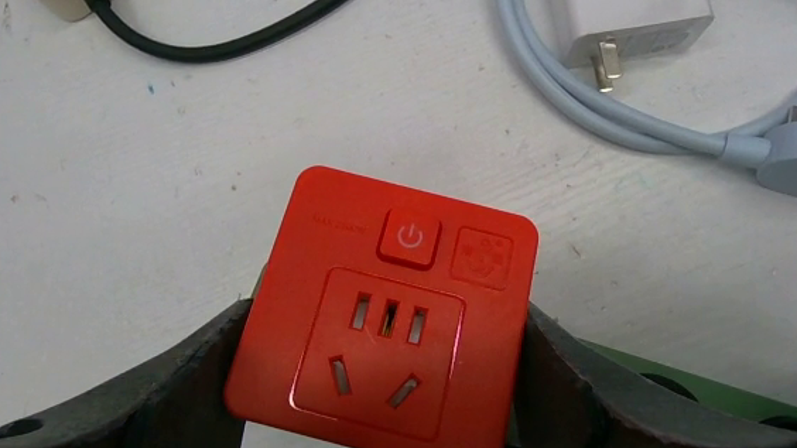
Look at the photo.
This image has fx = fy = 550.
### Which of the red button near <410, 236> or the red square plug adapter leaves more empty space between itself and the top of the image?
the red square plug adapter

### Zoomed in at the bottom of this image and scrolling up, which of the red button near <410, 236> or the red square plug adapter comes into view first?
the red square plug adapter

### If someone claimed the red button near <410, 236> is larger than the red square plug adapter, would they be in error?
yes

